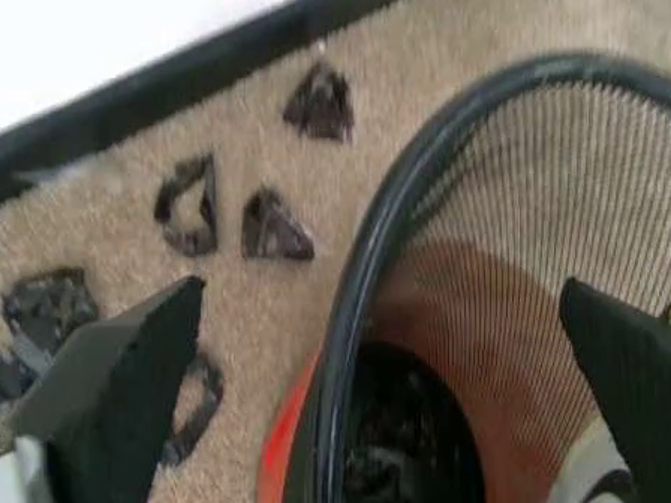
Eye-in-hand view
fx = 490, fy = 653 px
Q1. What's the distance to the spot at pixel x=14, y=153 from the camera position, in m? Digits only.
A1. 0.331

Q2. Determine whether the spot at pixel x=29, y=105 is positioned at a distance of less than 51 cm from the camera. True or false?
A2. True.

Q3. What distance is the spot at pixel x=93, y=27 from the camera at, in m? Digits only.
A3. 0.307

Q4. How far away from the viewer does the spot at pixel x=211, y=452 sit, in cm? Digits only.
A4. 35.0

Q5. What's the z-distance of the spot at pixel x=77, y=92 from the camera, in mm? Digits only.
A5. 332

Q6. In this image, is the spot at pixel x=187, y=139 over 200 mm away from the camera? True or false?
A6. True.

